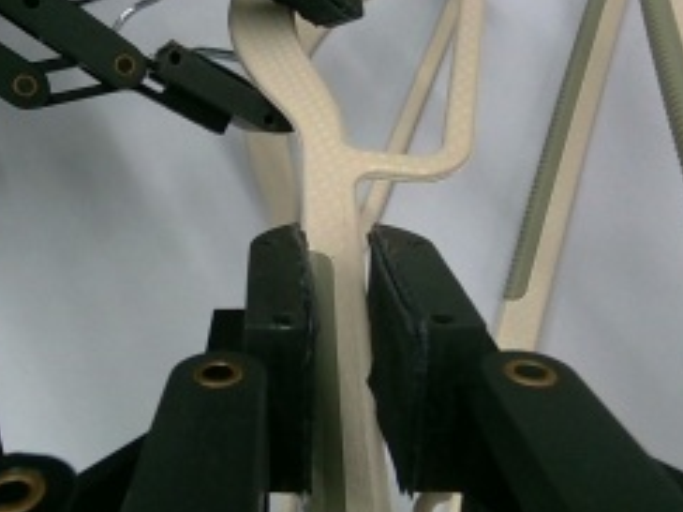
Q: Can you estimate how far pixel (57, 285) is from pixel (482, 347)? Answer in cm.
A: about 19 centimeters
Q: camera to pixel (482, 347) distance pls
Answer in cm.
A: about 8 centimeters
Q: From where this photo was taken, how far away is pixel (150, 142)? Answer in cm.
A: about 24 centimeters
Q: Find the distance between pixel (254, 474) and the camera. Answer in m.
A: about 0.05 meters
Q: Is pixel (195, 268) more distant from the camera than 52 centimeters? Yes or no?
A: no
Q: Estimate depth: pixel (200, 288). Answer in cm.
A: about 21 centimeters
